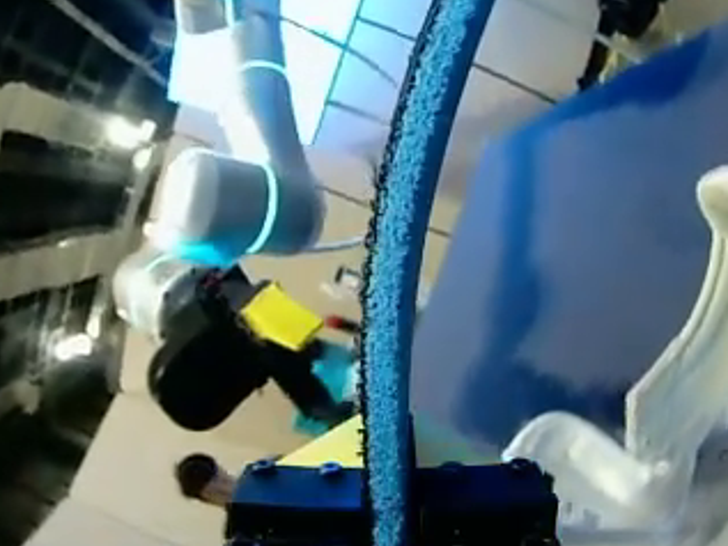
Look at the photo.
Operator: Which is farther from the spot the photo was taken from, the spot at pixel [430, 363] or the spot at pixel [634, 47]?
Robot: spot at pixel [634, 47]
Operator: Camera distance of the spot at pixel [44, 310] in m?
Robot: 4.82
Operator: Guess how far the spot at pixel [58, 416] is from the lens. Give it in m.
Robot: 5.13
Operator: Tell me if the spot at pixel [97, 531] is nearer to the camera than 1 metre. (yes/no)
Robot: No.
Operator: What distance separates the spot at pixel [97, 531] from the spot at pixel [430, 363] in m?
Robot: 2.32
